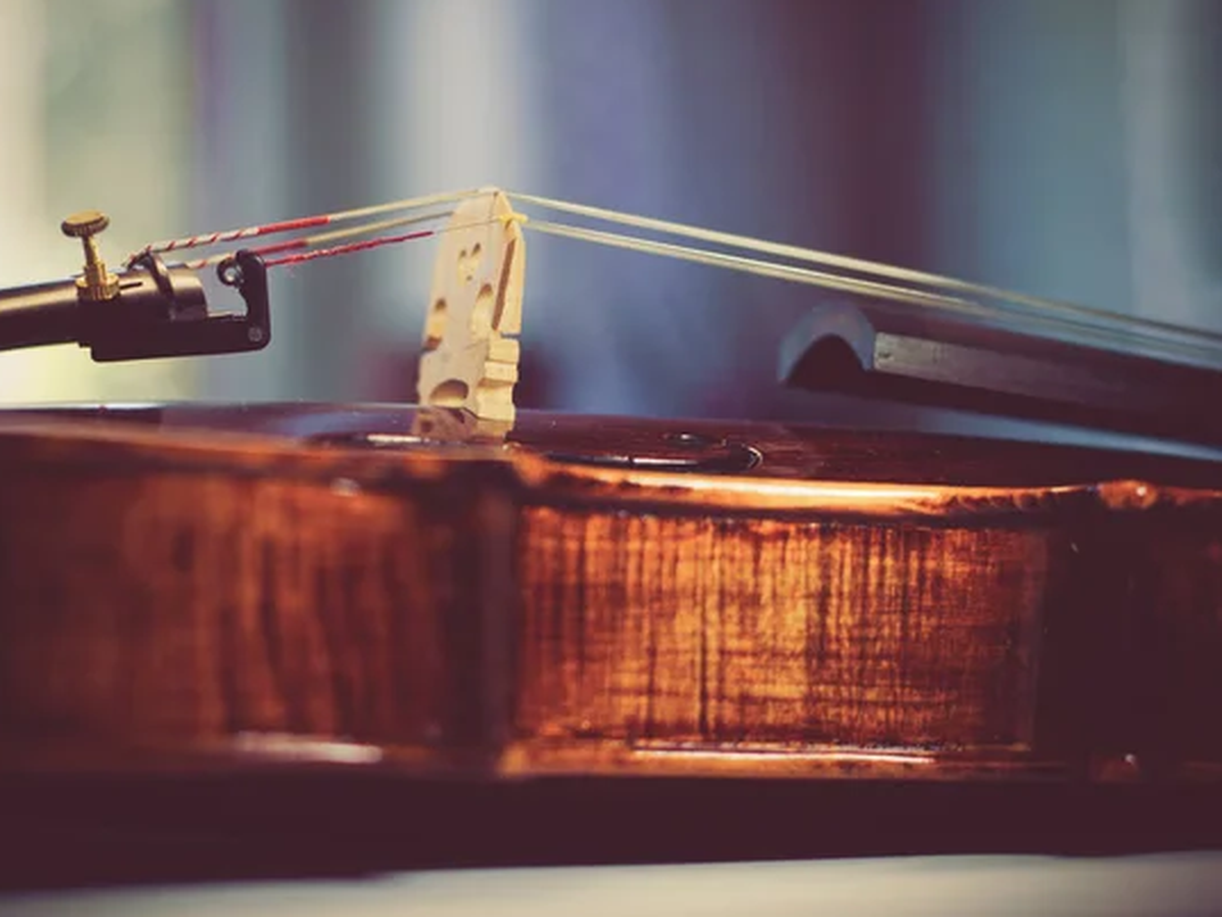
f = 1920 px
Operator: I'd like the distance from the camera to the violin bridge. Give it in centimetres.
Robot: Approximately 27.6 cm.
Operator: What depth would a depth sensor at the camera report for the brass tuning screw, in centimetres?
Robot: Around 25.3 cm.
